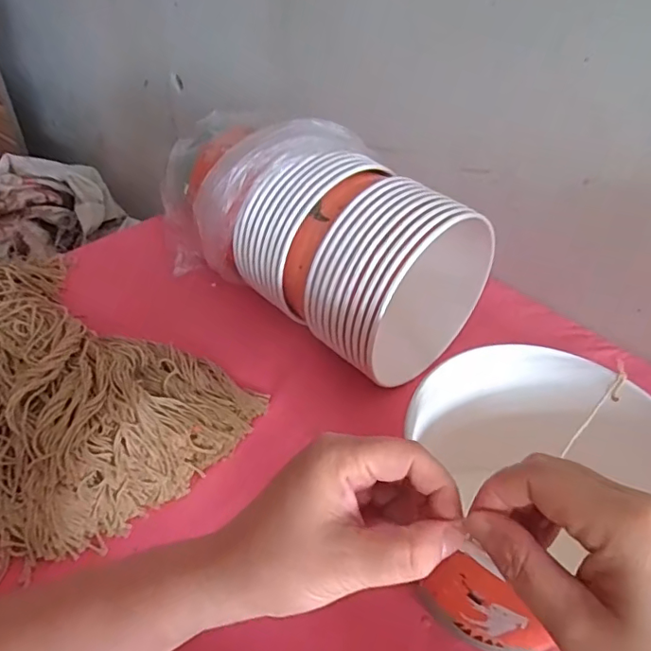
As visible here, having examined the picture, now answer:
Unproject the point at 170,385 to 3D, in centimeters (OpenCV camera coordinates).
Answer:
(-13.2, 5.1, 46.0)

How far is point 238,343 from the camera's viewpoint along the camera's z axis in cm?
53.5

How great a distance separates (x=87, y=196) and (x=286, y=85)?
513 millimetres

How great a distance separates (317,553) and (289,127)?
0.40 meters

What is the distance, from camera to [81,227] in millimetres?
992

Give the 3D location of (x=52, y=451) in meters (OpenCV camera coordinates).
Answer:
(-0.196, 0.091, 0.386)

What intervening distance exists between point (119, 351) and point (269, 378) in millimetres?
134

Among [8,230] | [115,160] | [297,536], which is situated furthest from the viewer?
[115,160]

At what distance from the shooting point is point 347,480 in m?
0.23

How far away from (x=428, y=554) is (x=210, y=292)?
429mm

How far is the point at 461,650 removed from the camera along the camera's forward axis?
34.6 cm

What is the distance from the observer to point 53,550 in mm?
374

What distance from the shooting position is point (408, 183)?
1.459 ft

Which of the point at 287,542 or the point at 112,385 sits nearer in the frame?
the point at 287,542

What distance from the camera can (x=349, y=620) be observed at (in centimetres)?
35.4

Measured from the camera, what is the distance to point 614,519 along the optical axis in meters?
0.19

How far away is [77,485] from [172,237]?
30.6 centimetres

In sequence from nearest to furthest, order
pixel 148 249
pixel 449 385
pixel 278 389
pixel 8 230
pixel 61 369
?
pixel 449 385 < pixel 61 369 < pixel 278 389 < pixel 148 249 < pixel 8 230

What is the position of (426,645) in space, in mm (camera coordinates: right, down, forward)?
(65, 206, 346)

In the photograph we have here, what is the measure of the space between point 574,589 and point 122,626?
188 millimetres

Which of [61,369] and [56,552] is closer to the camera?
[56,552]

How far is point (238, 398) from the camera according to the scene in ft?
1.53
